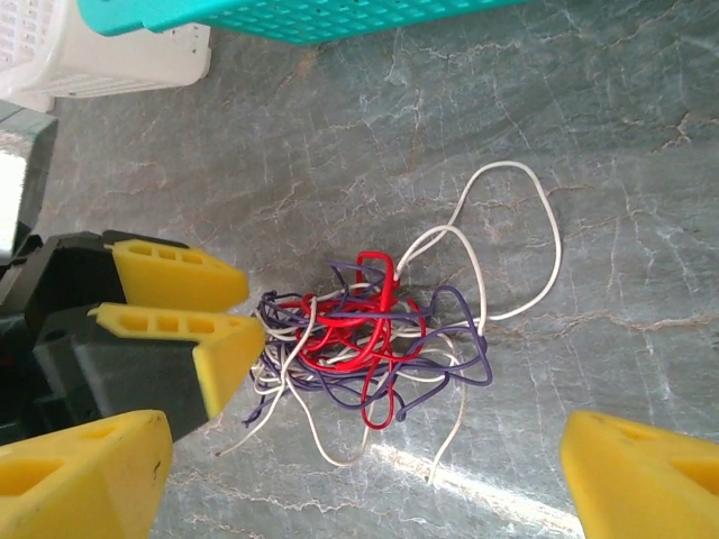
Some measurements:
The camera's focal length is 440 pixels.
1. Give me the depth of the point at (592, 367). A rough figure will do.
17 cm
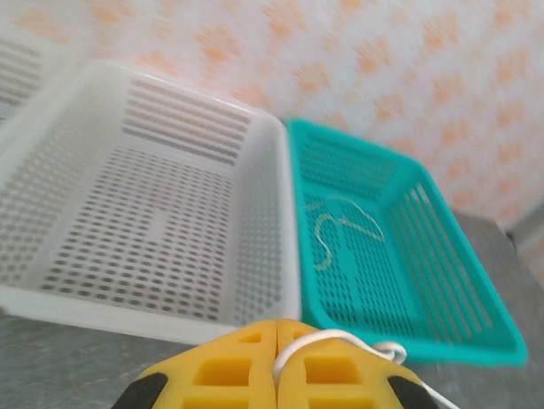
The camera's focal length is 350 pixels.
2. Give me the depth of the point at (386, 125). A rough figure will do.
59 cm
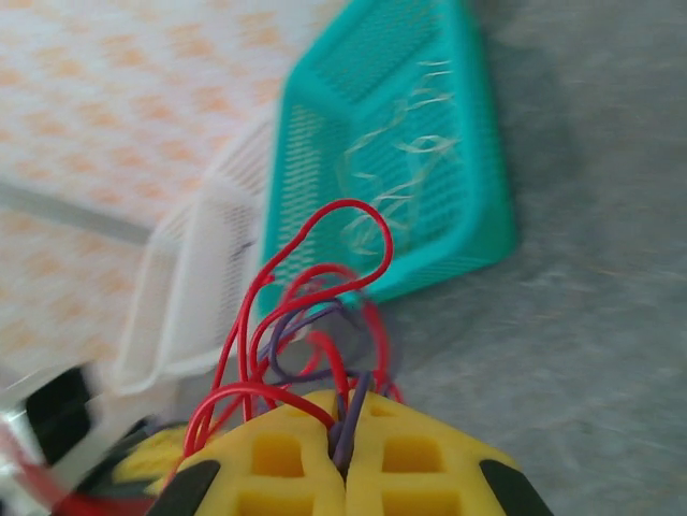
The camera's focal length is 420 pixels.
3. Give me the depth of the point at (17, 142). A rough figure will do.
69 cm
